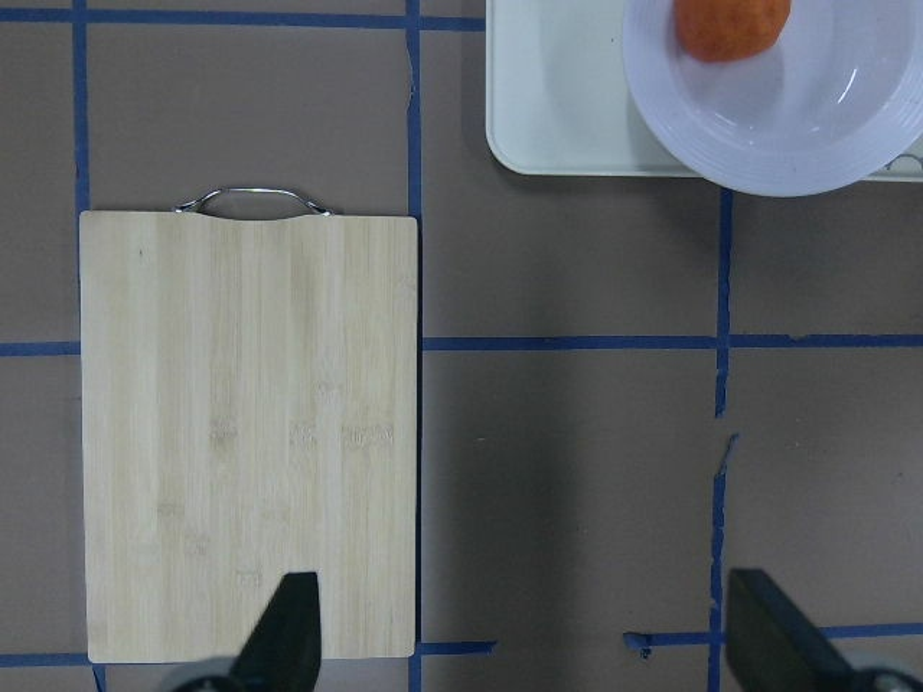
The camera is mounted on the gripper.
<question>What is the Euclidean distance from the gripper fingertips to the orange? No need to be exact.</question>
<answer>0.44 meters.</answer>
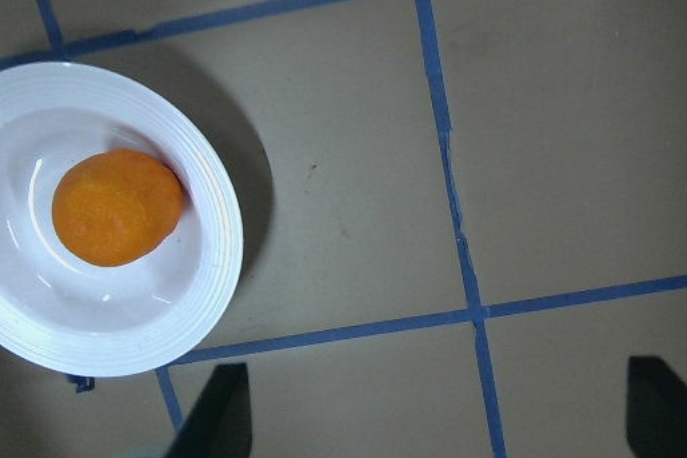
<question>What is the Euclidean distance from the gripper fingertips to the orange? No need to be exact.</question>
<answer>0.27 meters.</answer>
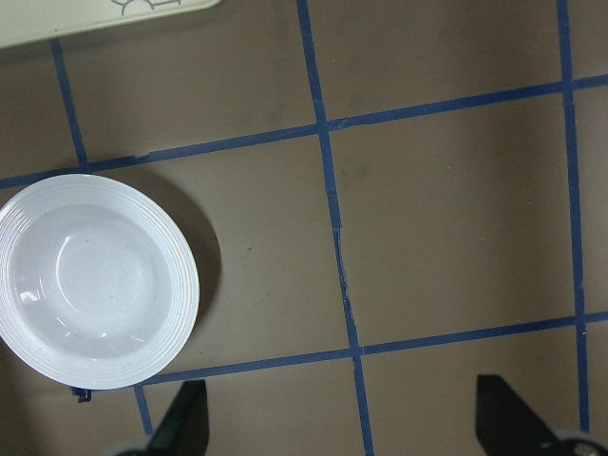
<question>What is the Euclidean distance from the gripper fingertips to the white round plate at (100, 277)? No need to be exact.</question>
<answer>0.38 meters.</answer>
